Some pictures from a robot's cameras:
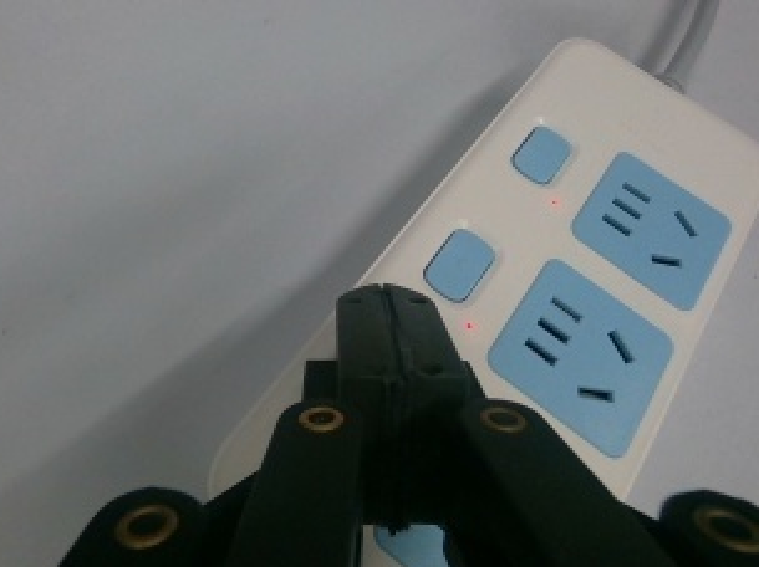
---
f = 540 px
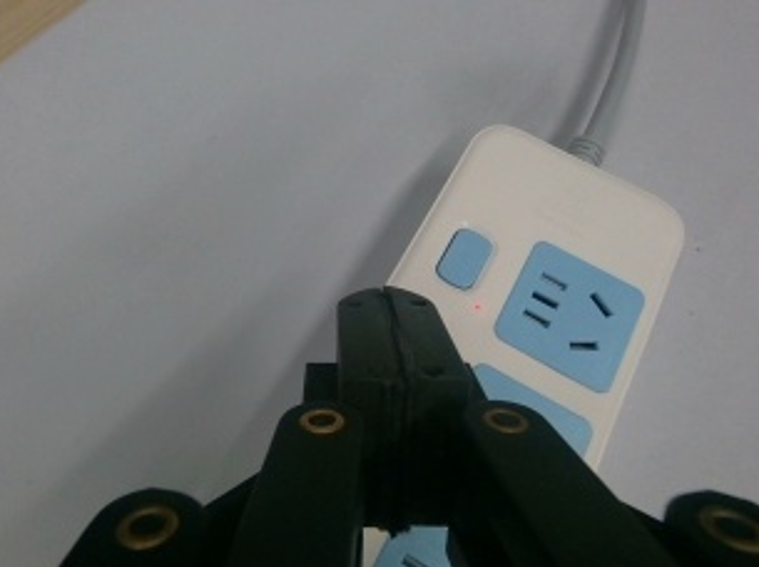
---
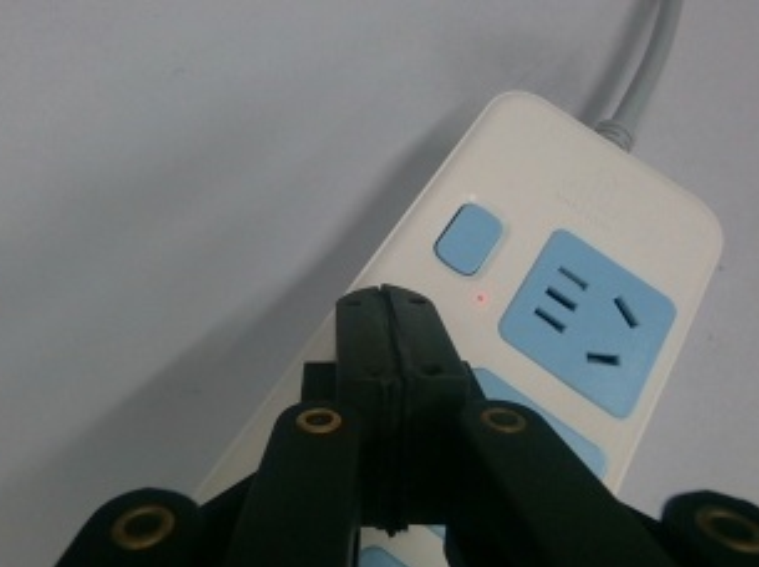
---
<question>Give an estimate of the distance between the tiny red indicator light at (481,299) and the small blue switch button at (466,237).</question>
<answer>0.6in.</answer>
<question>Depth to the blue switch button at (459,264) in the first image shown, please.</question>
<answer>4.8in.</answer>
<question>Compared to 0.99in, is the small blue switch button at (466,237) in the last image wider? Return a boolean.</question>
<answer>False</answer>
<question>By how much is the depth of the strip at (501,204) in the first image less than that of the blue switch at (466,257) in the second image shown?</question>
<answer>0.9in.</answer>
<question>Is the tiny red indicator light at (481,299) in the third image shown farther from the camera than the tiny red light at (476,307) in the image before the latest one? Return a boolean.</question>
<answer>False</answer>
